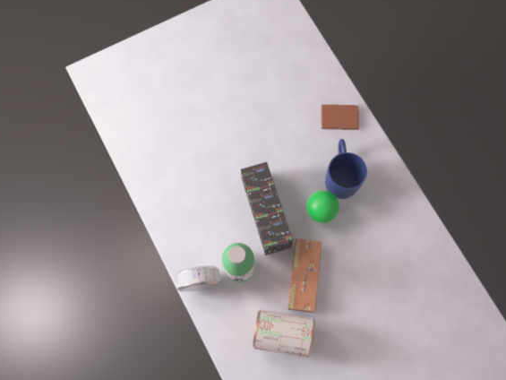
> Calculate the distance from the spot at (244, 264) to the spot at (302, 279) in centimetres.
14.6
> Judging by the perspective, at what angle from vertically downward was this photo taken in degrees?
17
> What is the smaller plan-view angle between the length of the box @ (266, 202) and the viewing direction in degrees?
14
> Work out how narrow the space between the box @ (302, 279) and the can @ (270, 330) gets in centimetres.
1.2
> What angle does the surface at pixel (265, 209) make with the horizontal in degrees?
0
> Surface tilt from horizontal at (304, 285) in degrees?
0
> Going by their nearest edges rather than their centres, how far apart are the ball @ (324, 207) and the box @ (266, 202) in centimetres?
5.1
